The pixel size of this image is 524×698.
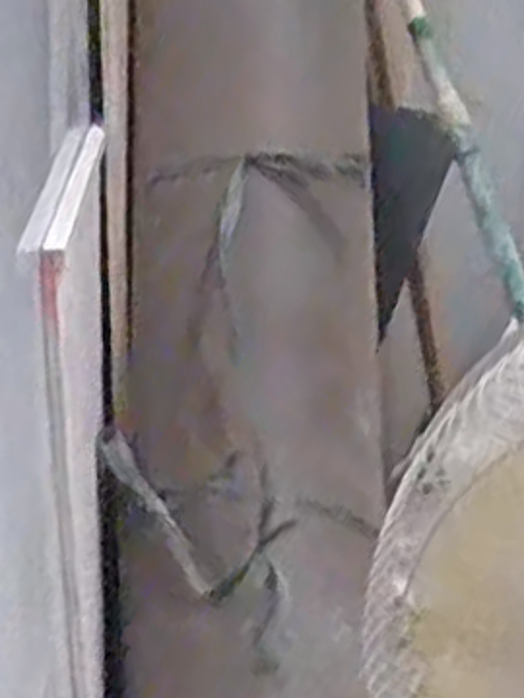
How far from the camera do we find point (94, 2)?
1.289 meters

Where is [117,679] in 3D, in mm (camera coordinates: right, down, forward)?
(-137, 312, 1103)

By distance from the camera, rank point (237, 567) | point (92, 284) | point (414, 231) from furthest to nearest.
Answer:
point (414, 231) > point (92, 284) > point (237, 567)

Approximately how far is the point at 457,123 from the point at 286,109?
0.601 ft

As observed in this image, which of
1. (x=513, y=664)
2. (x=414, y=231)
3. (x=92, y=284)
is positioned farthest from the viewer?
(x=414, y=231)

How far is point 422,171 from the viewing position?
4.655ft

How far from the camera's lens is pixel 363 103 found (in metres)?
1.377

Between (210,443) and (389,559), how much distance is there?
0.476 m

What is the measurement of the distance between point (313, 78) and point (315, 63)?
1.7 centimetres

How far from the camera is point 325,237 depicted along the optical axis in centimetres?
119.6

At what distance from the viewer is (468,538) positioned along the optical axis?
0.535 metres

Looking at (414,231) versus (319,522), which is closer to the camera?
(319,522)

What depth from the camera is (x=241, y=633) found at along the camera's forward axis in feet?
3.325

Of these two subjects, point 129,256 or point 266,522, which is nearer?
point 266,522

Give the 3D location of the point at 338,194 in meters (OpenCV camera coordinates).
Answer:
(0.078, -0.153, 1.254)

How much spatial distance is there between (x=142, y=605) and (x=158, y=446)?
0.488ft

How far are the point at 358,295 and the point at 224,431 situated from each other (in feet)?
0.784

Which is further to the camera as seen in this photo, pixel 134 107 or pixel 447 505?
pixel 134 107

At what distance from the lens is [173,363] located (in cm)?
113.5

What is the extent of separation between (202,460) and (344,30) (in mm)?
533

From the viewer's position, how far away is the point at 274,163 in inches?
44.89

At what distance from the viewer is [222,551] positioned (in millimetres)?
1037

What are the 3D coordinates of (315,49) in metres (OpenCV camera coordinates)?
(0.057, -0.315, 1.344)
